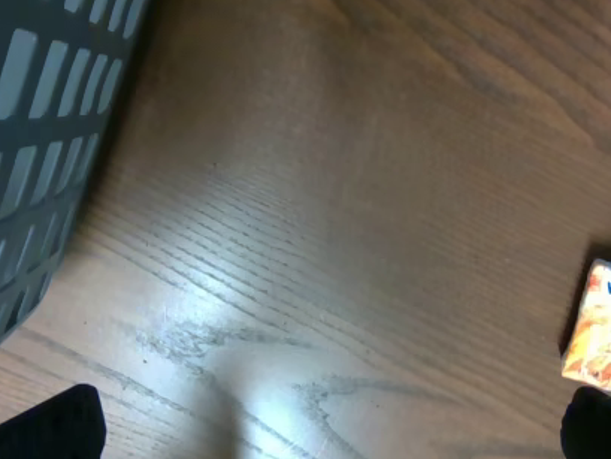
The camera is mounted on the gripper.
* **3D dist point column 551, row 90 to point column 197, row 139:** 20.8 centimetres
* **point column 41, row 239 distance to camera:** 22.9 centimetres
* **point column 197, row 139 z-depth:** 28.6 centimetres
